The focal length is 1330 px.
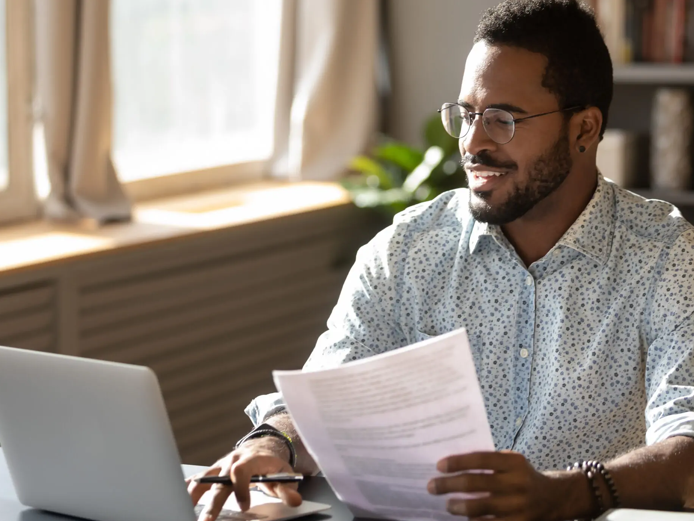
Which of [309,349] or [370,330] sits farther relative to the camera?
[309,349]

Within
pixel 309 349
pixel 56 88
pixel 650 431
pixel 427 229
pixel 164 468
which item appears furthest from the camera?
pixel 309 349

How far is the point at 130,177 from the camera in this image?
4.03m

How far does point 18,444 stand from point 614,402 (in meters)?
0.83

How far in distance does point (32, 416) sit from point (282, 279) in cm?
248

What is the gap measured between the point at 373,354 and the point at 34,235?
1635mm

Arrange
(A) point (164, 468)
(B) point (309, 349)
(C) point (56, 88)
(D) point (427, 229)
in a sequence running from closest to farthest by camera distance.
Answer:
(A) point (164, 468) → (D) point (427, 229) → (C) point (56, 88) → (B) point (309, 349)

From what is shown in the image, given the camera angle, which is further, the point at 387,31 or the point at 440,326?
the point at 387,31

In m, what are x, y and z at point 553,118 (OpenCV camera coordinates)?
(0.30, -0.21, 1.94)

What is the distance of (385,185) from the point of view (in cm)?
419

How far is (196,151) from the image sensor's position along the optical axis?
14.3 feet

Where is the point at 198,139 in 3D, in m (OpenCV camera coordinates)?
(-0.48, -0.39, 4.35)

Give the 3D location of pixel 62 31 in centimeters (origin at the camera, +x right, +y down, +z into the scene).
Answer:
(-72, -58, 341)

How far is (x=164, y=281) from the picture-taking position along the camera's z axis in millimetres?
3495

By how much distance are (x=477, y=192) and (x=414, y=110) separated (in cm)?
286

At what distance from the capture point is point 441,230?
80.6 inches

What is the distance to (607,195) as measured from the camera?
78.8 inches

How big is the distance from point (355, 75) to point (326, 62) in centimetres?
16

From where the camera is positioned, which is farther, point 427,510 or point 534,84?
point 534,84

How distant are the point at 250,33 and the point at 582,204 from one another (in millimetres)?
2743

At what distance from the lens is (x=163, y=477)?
4.67 feet

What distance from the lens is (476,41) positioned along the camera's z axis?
1.96 meters

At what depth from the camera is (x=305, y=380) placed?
1378mm
